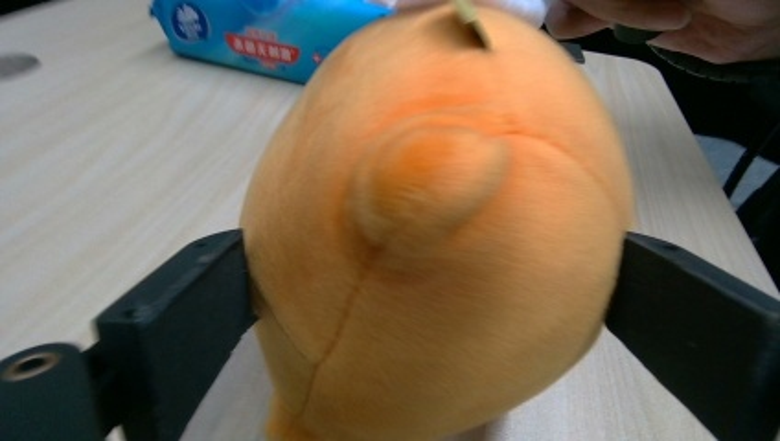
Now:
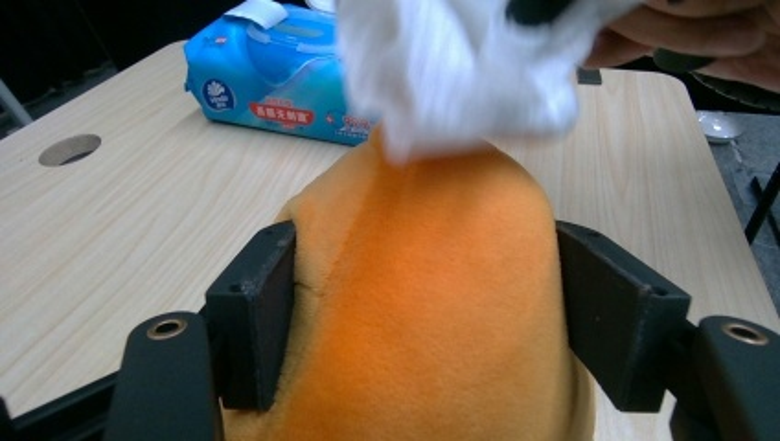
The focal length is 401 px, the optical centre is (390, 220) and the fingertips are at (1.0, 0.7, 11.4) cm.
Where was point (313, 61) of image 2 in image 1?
out of view
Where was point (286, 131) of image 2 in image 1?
[265, 71]
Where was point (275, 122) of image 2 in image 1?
[253, 58]
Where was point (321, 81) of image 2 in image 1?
[312, 13]
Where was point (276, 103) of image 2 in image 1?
[258, 36]
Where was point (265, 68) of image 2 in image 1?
out of view
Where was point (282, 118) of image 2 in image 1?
[263, 54]
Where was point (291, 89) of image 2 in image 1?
[278, 19]
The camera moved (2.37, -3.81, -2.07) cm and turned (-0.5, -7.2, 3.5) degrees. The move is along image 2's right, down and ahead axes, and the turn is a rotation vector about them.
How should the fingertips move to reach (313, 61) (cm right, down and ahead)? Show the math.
In image 1: out of view, so can't triangulate
Depth ≈ 29.5 cm
Right of the camera = (x − centre x) × depth / focal length = (313 − 390) × 29.5 / 401 = -5.7 cm
Down from the camera = (y − centre y) × depth / focal length = (61 − 220) × 29.5 / 401 = -11.7 cm
From the fingertips = (right, down, depth) − fingertips = (-5.7, -11.7, 29.5) − (1.0, 0.7, 11.4) = (-6.7, -12.4, 18.1) cm
Between the fingers? no
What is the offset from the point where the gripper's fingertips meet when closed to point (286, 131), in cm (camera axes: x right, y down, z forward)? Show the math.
In image 1: (265, 71)
Lens distortion: small
With the camera's turn undone = (265, 71) rotated by (0.5, 7.2, -3.5) degrees = (310, 78)
Shift in y = 78 − 131 = -53 px
Pixels from centre = 78 − 220 = -142 px
Depth = (focal length × move down − pixels from centre × move ahead) / shift = (401 × (-3.81) − (-142) × (-2.07)) / (-53) = (-1527.81 − 293.94) / (-53) = -1821.75 / (-53) = 34.4 cm
Right of the camera = (x − centre x) × depth / focal length = (286 − 390) × 34.4 / 401 = -8.9 cm
Down from the camera = (y − centre y) × depth / focal length = (131 − 220) × 34.4 / 401 = -7.6 cm
From the fingertips = (right, down, depth) − fingertips = (-8.9, -7.6, 34.4) − (1.0, 0.7, 11.4) = (-9.9, -8.3, 23.0) cm
Between the fingers? no
